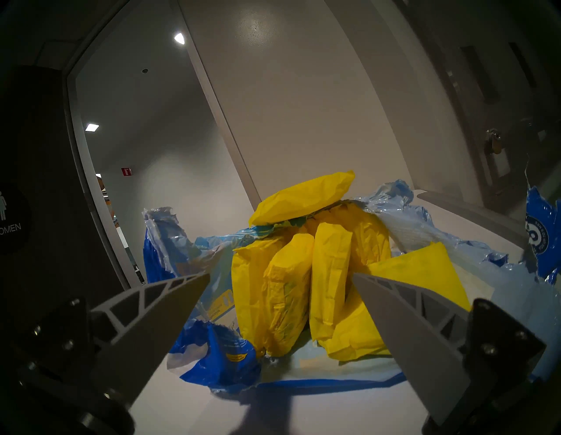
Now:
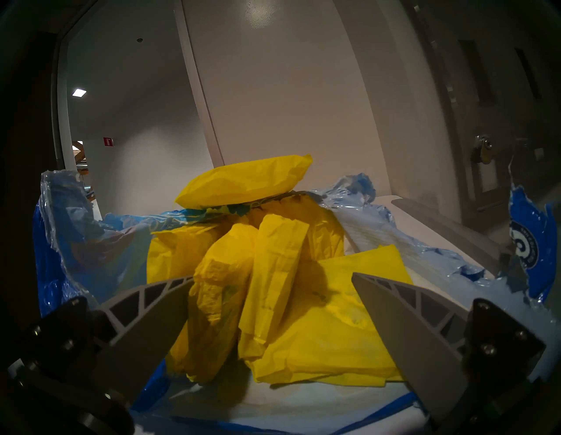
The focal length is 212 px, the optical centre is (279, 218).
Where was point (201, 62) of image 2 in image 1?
[217, 88]
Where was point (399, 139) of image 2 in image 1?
[416, 138]
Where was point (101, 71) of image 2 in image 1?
[110, 104]
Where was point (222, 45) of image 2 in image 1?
[235, 70]
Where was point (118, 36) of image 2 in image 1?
[122, 69]
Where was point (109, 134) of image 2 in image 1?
[126, 164]
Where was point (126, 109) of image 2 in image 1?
[139, 138]
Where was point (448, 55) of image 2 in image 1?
[453, 63]
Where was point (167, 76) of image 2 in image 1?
[175, 102]
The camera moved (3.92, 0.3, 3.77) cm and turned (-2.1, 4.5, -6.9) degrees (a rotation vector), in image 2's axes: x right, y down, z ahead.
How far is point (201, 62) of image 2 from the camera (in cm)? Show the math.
In image 1: (217, 88)
Lens distortion: too large to triangulate
Depth ≈ 58.4 cm
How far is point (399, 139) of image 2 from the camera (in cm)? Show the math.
In image 1: (416, 138)
Lens distortion: too large to triangulate
Depth ≈ 39.6 cm
